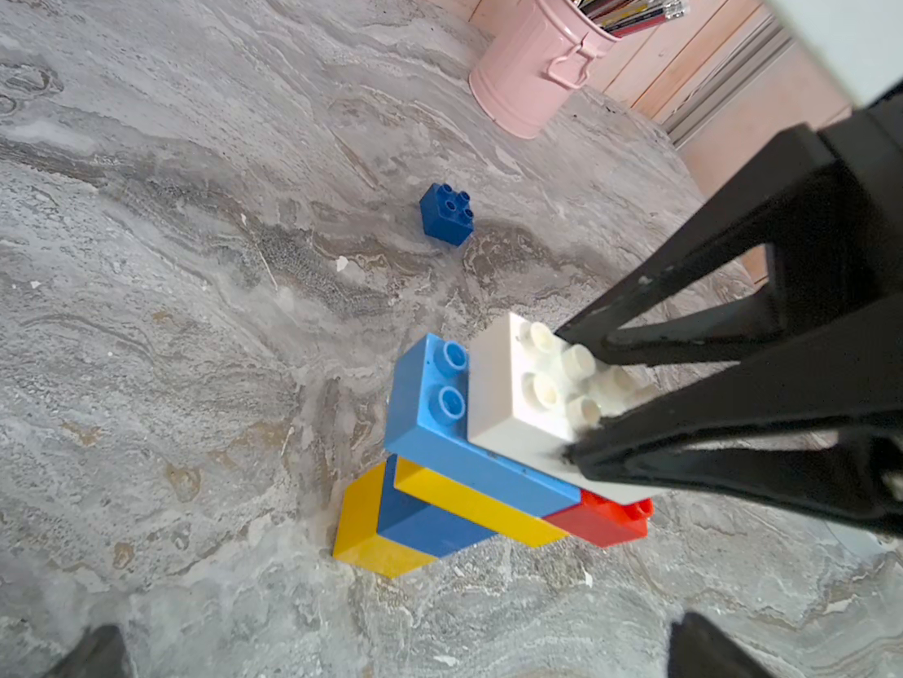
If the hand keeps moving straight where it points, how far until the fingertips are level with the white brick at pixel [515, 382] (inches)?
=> 2.1 in in the pointing direction.
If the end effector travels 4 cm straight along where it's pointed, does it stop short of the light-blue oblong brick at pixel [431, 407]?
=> yes
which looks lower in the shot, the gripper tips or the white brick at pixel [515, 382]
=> In the shot, the gripper tips appear lower than the white brick at pixel [515, 382].
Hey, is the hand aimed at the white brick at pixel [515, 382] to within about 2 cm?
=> no
